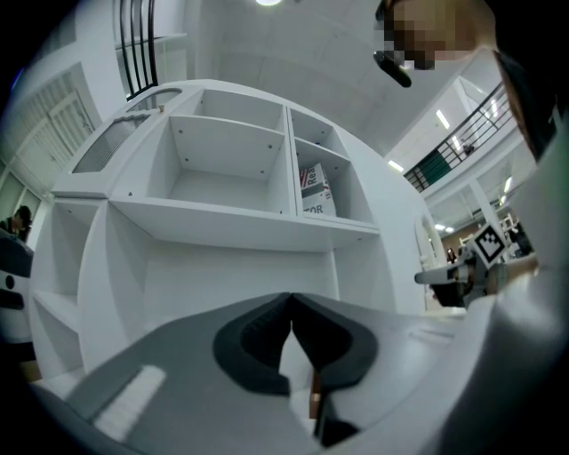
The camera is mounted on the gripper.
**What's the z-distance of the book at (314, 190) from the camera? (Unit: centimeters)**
45.3 centimeters

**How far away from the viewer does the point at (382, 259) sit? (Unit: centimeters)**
35.9 centimeters

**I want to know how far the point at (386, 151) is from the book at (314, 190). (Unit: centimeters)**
499.4 centimeters

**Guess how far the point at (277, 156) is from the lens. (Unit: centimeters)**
45.3 centimeters

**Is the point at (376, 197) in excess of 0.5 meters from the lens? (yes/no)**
yes

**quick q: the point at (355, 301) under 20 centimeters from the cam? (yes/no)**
no

